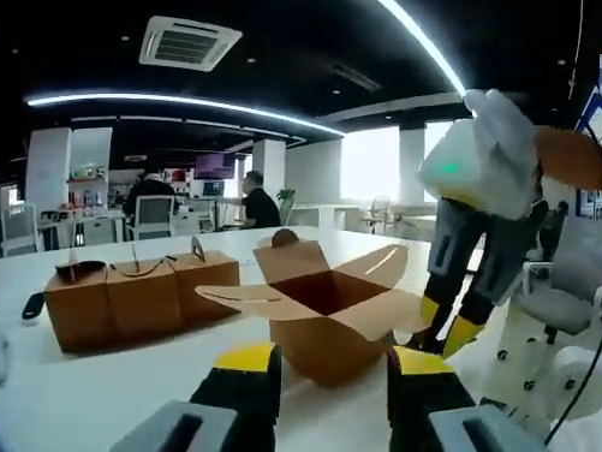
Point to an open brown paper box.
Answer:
(315,313)

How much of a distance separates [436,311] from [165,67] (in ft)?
12.34

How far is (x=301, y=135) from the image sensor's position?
229.35 inches

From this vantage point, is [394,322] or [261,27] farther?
[261,27]

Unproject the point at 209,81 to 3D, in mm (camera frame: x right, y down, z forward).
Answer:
(-1417, -2152, 3182)

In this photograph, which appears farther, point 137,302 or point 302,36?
point 302,36

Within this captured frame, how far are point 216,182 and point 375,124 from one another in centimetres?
340.0

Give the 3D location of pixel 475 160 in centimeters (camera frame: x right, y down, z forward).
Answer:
(9.6, -3.8, 11.4)

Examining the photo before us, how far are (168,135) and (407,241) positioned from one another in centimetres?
609.7

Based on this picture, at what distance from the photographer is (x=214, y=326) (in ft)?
1.06

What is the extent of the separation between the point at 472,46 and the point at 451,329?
10.668ft

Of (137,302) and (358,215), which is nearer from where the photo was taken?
(137,302)

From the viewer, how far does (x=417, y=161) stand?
14.446 feet

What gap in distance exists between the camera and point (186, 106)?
13.462 feet

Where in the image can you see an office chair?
(561, 308)

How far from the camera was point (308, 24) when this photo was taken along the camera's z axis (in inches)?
80.81

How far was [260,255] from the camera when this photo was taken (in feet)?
0.97

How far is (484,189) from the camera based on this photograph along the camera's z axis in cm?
11.4

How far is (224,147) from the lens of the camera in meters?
6.25

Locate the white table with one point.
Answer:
(105, 404)
